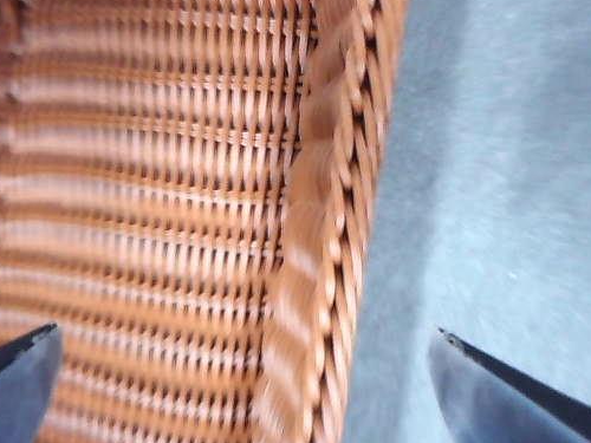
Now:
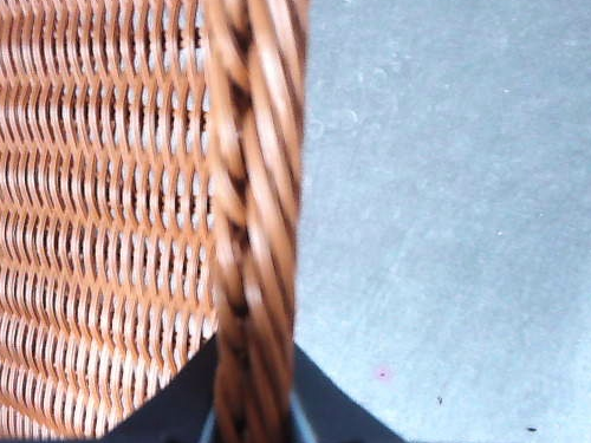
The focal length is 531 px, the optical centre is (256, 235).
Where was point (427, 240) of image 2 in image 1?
[392, 289]
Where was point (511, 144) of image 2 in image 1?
[525, 115]
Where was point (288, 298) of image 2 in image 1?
moved
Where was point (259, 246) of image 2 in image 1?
moved
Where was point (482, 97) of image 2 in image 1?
[471, 29]
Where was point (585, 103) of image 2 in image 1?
out of view
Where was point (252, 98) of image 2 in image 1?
moved
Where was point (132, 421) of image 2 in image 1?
on the gripper
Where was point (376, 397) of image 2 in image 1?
out of view
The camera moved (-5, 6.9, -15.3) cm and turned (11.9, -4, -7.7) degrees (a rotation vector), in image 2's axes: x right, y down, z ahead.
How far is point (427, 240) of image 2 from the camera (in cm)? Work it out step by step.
Match in image 1: (392, 289)
Lens distortion: small
With the camera's turn undone = (392, 289) rotated by (-11.9, 4, 7.7) degrees = (423, 429)
Parallax in y = 429 − 240 = 189 px
Pixels from centre = 429 − 235 = 194 px
Depth = (focal length × move down − pixels from centre × move ahead) ÷ parallax = (531 × 6.9 − 194 × (-15.3)) ÷ 189 = (3663.9 − (-2968.2)) ÷ 189 = 6632.1 ÷ 189 = 35.1 cm
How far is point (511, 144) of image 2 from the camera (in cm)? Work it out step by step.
Match in image 1: (525, 115)
Lens distortion: small
With the camera's turn undone = (525, 115) rotated by (-11.9, 4, 7.7) degrees = (575, 265)
Parallax in y = 265 − 144 = 121 px
Pixels from centre = 265 − 235 = 30 px
Depth = (focal length × move down − pixels from centre × move ahead) ÷ parallax = (531 × 6.9 − 30 × (-15.3)) ÷ 121 = (3663.9 − (-459)) ÷ 121 = 4122.9 ÷ 121 = 34.1 cm
